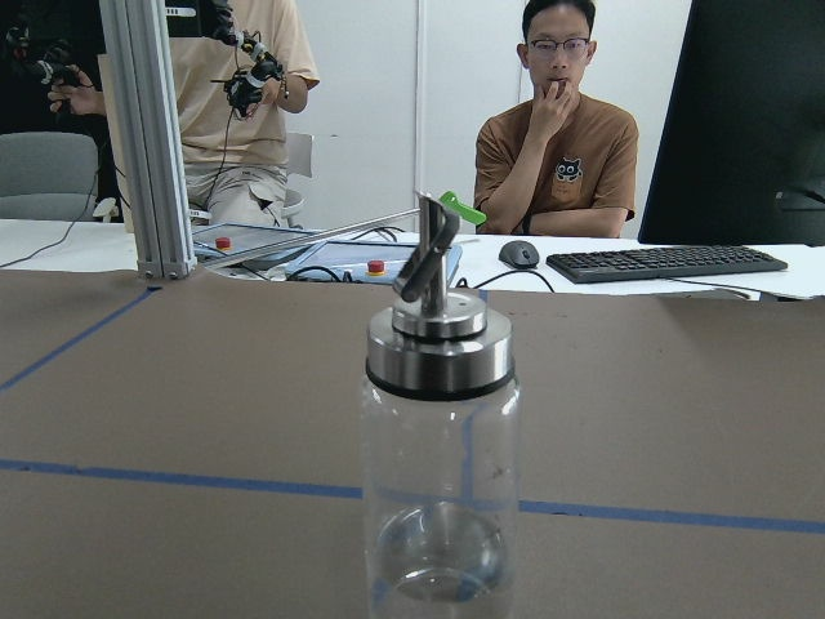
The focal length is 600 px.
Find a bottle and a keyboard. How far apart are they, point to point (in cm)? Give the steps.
Bottle: at (440, 390), depth ≈ 18.9 cm
Keyboard: at (691, 261), depth ≈ 115.5 cm
Gap in the image plane ≈ 54.2 cm
Depth gap = 115.5 − 18.9 = 96.6 cm
Distance = √(gap in the image plane² + depth gap²) = √(54.2² + 96.6²) = 110.8 cm
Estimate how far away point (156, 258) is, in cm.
73.9
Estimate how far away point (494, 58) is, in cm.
241.1
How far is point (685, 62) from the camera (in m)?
0.711
